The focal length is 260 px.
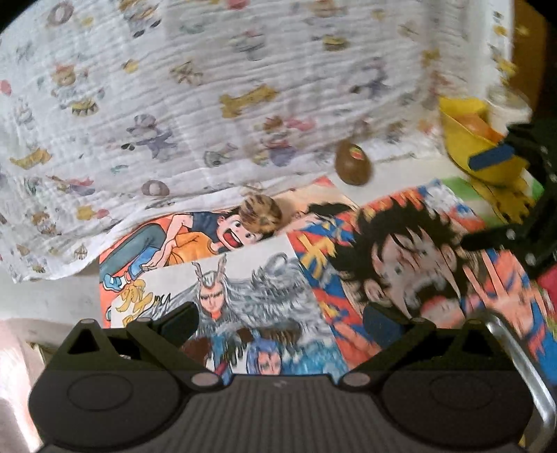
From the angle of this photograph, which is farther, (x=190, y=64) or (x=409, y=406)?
(x=190, y=64)

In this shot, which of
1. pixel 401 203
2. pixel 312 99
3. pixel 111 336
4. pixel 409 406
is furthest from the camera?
pixel 401 203

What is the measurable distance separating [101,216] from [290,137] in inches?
12.09

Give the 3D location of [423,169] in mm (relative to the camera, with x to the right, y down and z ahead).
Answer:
(247, -125, 385)

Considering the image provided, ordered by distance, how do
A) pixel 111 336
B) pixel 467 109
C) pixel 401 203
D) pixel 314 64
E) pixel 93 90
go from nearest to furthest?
1. pixel 111 336
2. pixel 93 90
3. pixel 314 64
4. pixel 401 203
5. pixel 467 109

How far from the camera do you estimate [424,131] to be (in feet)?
1.347

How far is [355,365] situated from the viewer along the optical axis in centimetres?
21.6

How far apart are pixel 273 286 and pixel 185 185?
182 millimetres

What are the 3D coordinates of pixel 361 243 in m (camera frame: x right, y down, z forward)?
(0.098, 0.003, 0.304)

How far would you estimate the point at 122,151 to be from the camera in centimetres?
26.6

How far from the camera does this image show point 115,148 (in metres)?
0.259

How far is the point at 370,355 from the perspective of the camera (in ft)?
0.723

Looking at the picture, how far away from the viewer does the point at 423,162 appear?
1.298ft

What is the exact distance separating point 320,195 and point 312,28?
23.6cm

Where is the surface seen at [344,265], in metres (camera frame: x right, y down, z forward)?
(0.074, 0.027, 0.292)

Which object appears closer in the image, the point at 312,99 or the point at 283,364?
the point at 283,364

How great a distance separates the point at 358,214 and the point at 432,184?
0.149 m

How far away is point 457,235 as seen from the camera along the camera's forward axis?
0.290 metres

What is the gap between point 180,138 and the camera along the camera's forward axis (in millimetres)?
281

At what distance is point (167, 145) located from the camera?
282 millimetres

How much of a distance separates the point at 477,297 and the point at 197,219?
0.380 meters

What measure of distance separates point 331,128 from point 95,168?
335 millimetres

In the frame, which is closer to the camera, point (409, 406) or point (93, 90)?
point (409, 406)
